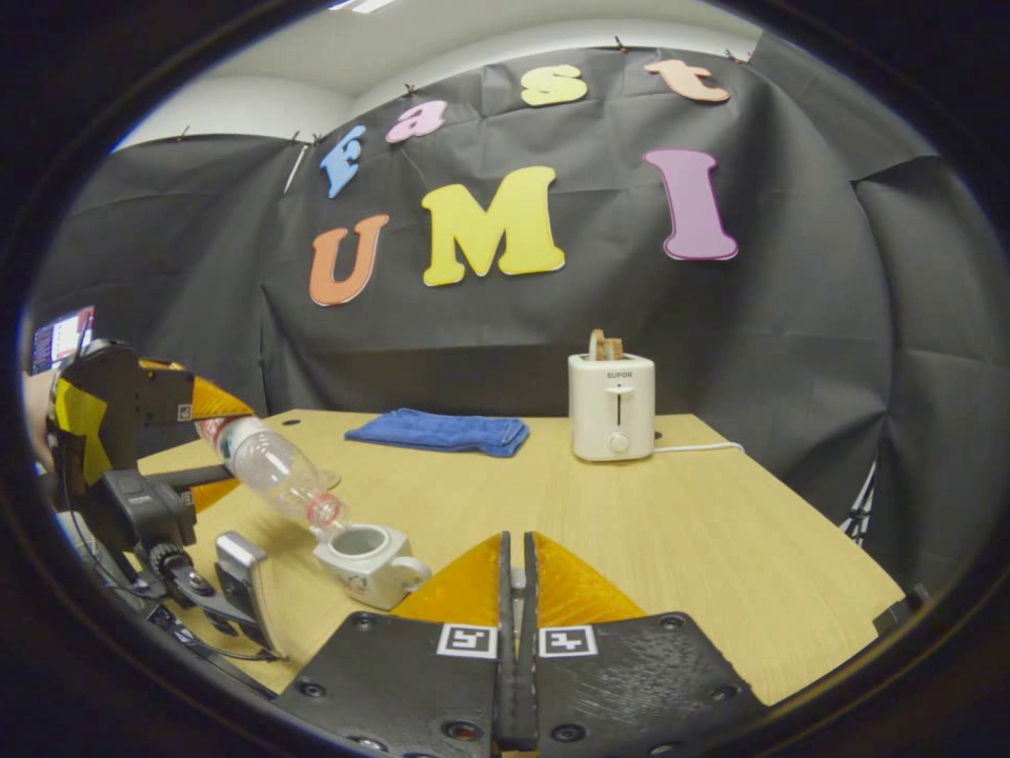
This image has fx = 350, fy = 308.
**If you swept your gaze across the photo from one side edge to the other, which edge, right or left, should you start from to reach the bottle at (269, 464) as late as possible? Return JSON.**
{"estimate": "right"}

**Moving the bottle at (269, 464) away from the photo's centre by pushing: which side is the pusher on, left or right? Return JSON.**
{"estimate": "right"}

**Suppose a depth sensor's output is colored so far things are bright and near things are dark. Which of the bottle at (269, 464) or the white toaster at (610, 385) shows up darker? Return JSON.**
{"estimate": "the bottle"}

